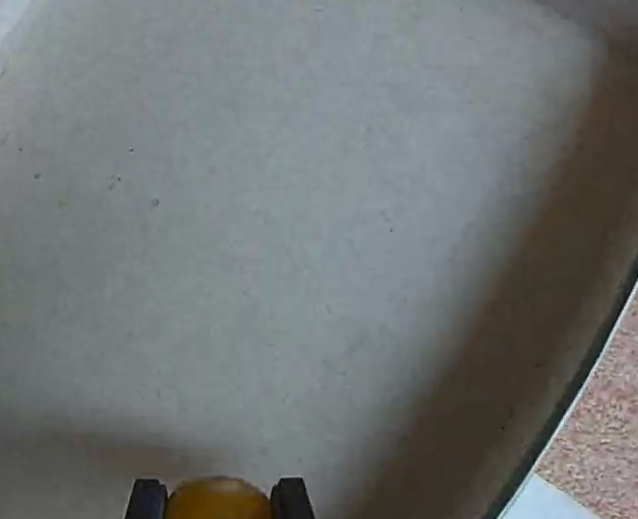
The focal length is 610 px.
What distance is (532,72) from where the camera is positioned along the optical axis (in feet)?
0.525

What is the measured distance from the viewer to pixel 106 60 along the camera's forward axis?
0.181 m

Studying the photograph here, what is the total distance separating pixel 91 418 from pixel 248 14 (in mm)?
129

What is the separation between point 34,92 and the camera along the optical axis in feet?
0.601

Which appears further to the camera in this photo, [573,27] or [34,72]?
[34,72]

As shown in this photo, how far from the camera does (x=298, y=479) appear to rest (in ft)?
0.380

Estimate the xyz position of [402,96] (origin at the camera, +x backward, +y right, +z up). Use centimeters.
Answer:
(-16.3, 2.4, 4.5)

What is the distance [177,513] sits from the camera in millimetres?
105

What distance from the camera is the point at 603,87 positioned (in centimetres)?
15.6

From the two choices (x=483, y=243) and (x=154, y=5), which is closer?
(x=483, y=243)

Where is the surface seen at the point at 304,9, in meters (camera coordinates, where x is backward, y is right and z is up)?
(-0.174, -0.002, 0.076)

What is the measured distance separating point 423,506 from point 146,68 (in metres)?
0.148

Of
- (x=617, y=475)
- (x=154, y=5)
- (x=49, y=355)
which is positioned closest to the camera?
(x=617, y=475)

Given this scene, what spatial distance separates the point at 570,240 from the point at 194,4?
131mm

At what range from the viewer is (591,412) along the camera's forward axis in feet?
0.463

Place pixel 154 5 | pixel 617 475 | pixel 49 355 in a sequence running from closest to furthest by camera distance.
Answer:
pixel 617 475
pixel 49 355
pixel 154 5

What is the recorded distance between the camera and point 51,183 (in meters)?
0.173

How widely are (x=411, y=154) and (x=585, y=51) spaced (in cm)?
6.5

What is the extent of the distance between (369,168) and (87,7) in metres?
0.116

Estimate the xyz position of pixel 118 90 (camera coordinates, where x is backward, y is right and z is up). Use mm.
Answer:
(-177, -60, 54)

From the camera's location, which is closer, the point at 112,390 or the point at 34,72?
the point at 112,390

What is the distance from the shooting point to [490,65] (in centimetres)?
16.2

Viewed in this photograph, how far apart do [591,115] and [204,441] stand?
0.451ft
